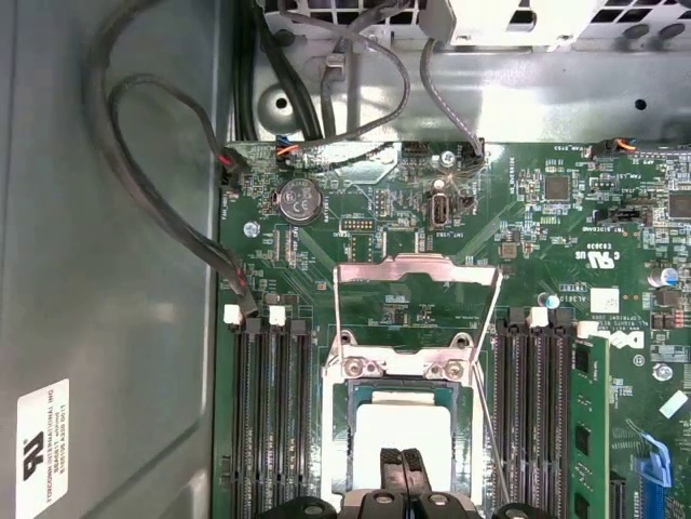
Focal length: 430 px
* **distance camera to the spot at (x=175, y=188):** 17 centimeters.
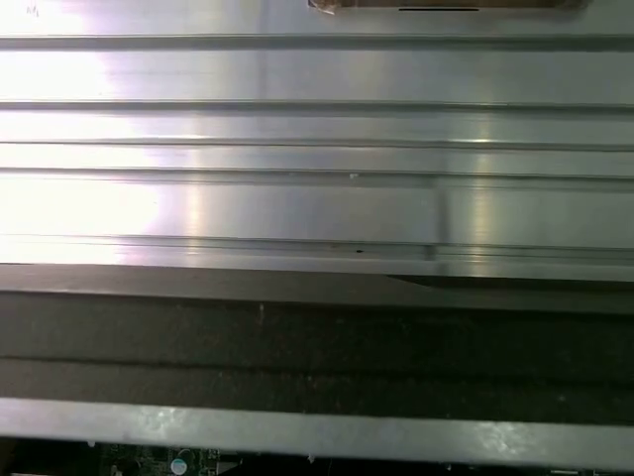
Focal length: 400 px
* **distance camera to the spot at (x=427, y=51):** 22 centimeters.
